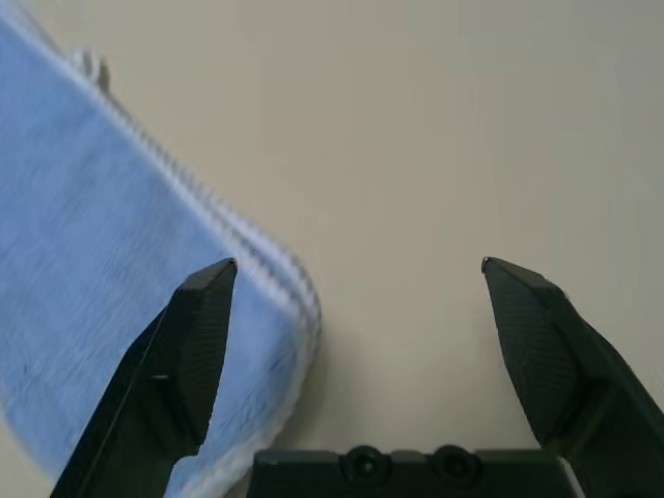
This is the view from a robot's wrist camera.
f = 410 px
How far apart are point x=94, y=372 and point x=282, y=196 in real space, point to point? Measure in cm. Around 12.0 cm.
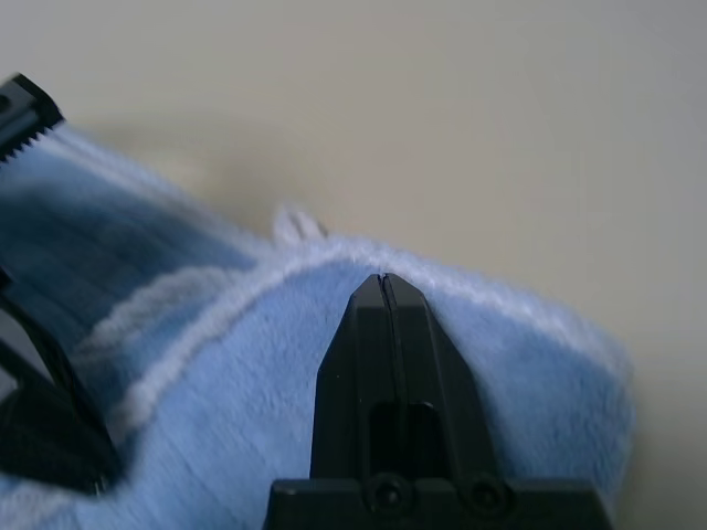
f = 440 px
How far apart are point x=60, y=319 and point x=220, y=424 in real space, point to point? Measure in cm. Around 6.2 cm.
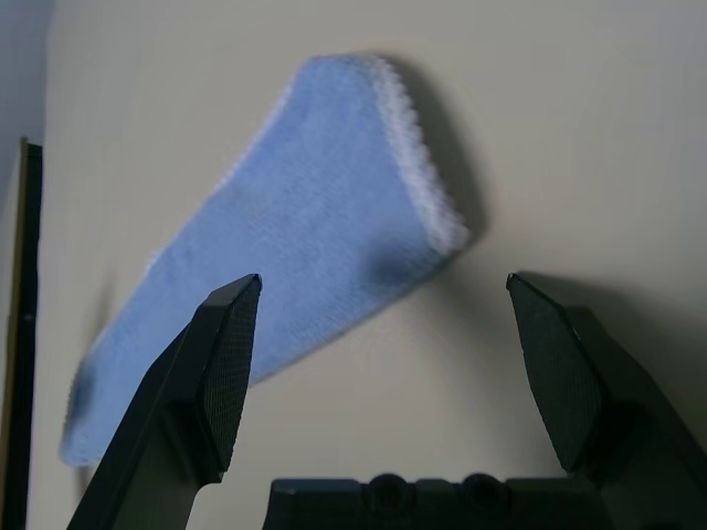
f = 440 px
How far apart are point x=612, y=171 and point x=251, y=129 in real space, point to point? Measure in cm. Around 18.3 cm.
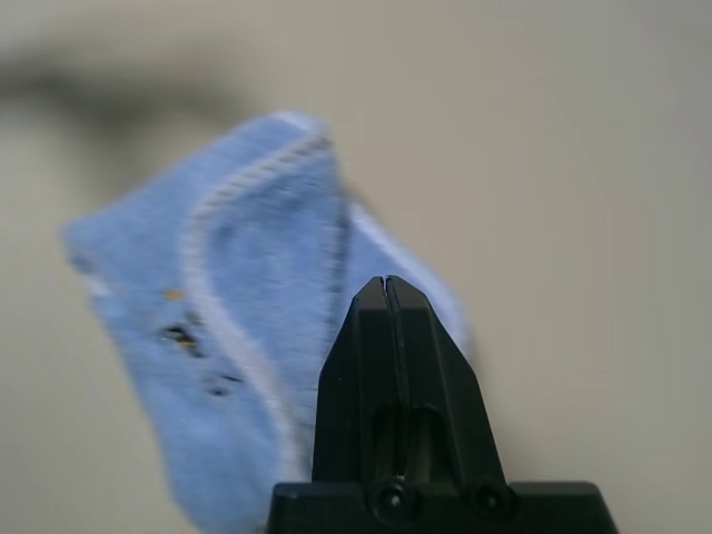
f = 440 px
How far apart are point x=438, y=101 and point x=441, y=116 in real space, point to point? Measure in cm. Around 1.3 cm.
